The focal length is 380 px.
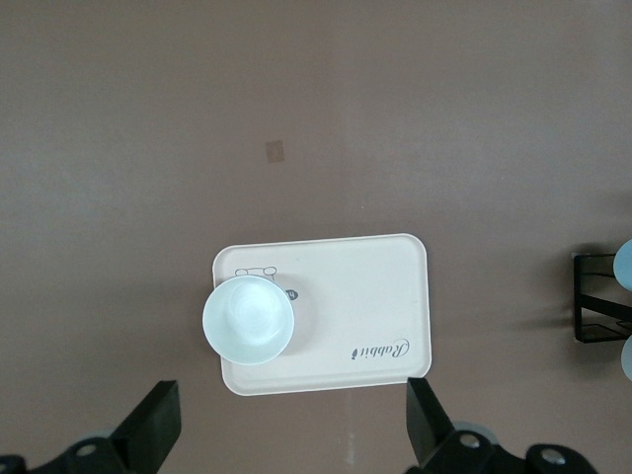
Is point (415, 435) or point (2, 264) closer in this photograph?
point (415, 435)

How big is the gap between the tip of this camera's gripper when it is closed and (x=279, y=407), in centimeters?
44.6

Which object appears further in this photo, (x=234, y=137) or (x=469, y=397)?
(x=469, y=397)

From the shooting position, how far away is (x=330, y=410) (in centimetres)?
57.0

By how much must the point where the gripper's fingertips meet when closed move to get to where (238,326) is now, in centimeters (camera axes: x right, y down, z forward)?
(-10.4, 5.8, 37.7)

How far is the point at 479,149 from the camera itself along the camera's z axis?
1.809 feet

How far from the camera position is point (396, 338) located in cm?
56.4

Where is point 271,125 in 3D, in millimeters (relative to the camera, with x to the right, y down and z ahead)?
(-68, -163, 540)

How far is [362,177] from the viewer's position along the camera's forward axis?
0.549m

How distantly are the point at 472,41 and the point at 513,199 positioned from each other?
0.233 metres

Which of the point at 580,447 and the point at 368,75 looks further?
the point at 580,447

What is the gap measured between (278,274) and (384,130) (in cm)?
25.5

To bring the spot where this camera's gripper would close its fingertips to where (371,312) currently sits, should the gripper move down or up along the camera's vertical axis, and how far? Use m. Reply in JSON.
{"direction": "down", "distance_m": 0.042}

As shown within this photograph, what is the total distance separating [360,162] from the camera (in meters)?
0.547

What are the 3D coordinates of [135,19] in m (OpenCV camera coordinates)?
(-0.254, -0.308, 0.525)

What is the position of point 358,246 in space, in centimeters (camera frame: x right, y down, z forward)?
(5.7, 0.7, 55.4)

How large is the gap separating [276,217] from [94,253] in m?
0.266

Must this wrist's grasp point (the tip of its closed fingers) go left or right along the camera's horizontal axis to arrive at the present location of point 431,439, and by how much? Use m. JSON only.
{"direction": "right", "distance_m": 0.044}

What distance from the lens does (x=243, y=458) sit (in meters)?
0.570

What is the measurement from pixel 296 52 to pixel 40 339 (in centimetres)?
55.2

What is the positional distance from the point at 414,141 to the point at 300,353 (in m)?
0.348

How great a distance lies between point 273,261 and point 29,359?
38.4 cm

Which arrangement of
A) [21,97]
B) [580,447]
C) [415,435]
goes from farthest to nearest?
[580,447], [21,97], [415,435]

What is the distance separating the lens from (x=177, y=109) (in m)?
0.535

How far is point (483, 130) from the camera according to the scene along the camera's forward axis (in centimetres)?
55.0

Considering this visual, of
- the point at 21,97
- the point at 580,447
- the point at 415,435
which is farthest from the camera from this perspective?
the point at 580,447

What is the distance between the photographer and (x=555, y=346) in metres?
0.574
